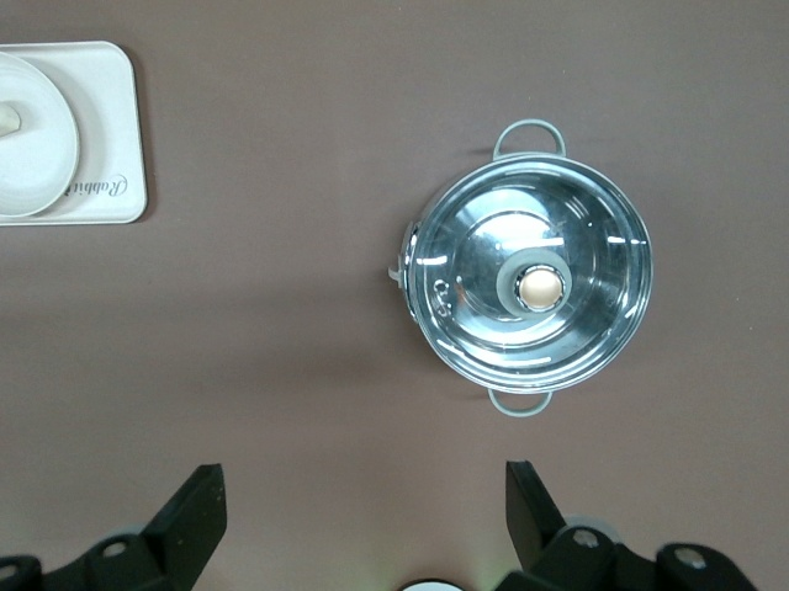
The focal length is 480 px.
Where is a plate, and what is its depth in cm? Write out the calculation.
Pixel: (40, 154)
Edge pixels: (39, 72), (39, 211)
Apparent size = 211 − 72 = 139 px
Physical size ≈ 17.4 cm
Depth = focal length × physical size ÷ apparent size = 480 × 17.4 ÷ 139 = 60.1 cm
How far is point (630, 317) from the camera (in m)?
0.478
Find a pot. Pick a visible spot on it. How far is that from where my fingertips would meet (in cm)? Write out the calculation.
Where the fingertips would meet: at (366, 470), depth ≈ 16.4 cm
Pot: at (522, 273), depth ≈ 43.1 cm
Ahead = object depth − fingertip depth = 43.1 − 16.4 = 26.7 cm
Right of the fingertips ≈ 12.3 cm
Down from the fingertips ≈ -8.1 cm
Total distance = √(ahead² + right² + down²) = √(26.7² + 12.3² + (-8.1)²) = 30.5 cm
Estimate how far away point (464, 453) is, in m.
0.654
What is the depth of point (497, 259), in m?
0.558
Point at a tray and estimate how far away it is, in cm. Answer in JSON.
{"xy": [91, 73], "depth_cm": 59.2}
